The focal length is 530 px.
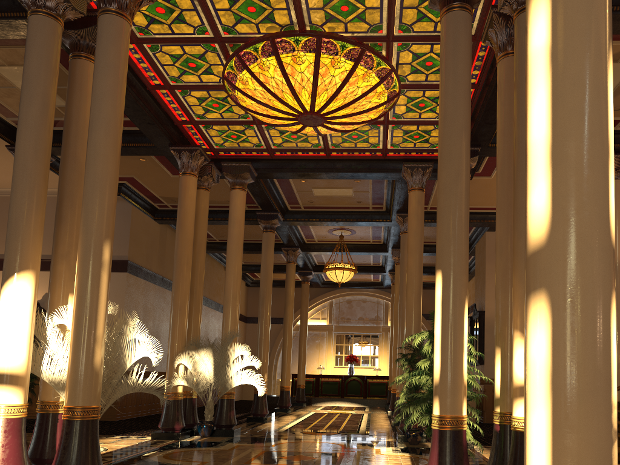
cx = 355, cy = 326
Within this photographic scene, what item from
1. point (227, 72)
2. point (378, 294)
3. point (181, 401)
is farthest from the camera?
point (378, 294)

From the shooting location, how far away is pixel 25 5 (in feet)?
20.1

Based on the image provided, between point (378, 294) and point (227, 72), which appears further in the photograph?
point (378, 294)

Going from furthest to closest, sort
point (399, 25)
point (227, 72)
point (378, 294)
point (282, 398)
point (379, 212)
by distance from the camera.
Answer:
point (378, 294) > point (282, 398) > point (379, 212) > point (227, 72) > point (399, 25)

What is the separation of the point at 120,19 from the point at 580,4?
5.73 m

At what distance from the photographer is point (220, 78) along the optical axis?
8.75 metres

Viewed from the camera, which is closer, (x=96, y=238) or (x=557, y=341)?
(x=557, y=341)

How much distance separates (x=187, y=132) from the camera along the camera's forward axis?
1072 cm

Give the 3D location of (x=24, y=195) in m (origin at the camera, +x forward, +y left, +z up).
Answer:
(5.81, 3.63, 1.44)

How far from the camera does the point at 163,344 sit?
17.0m

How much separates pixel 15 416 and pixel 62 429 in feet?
1.87

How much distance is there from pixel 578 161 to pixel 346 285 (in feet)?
82.1

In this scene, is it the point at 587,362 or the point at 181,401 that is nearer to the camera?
the point at 587,362

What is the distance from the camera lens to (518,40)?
582cm

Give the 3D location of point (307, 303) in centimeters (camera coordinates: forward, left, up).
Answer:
(2304, 195, 99)

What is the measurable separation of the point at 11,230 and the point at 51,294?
3.31 feet

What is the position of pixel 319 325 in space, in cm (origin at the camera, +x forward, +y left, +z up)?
(2745, 167, 4)

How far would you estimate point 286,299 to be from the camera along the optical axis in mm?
18922

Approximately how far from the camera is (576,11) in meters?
2.14

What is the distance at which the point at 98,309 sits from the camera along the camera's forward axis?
5.71 metres

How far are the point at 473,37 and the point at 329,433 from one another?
27.2 ft

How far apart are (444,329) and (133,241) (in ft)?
39.0

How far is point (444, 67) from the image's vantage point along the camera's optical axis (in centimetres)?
579
